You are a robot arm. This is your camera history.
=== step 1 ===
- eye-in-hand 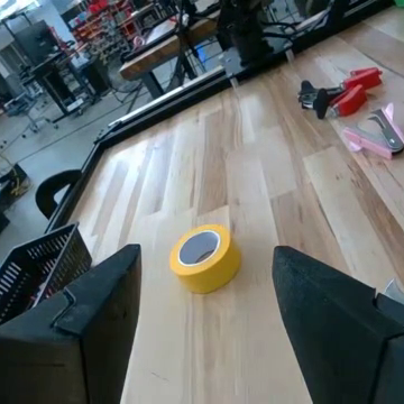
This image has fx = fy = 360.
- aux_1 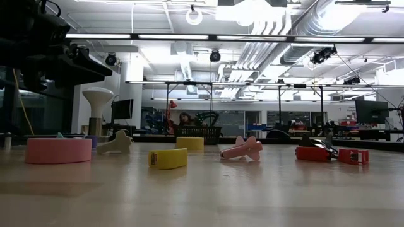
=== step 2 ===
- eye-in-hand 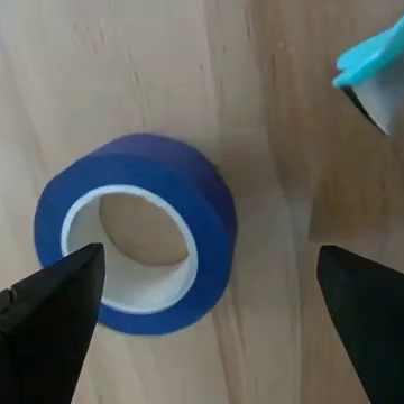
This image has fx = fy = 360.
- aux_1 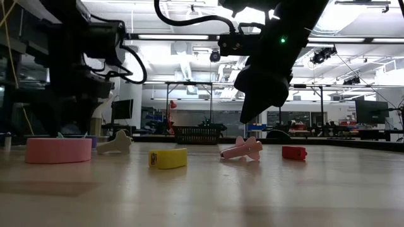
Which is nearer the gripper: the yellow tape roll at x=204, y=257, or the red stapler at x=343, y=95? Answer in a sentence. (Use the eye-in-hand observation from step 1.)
Of the yellow tape roll at x=204, y=257 and the red stapler at x=343, y=95, the manipulator's fingertips sit nearer to the yellow tape roll.
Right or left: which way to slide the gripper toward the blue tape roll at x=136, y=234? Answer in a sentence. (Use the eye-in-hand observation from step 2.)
To bring the tool in line with the blue tape roll at x=136, y=234, nudge it left.
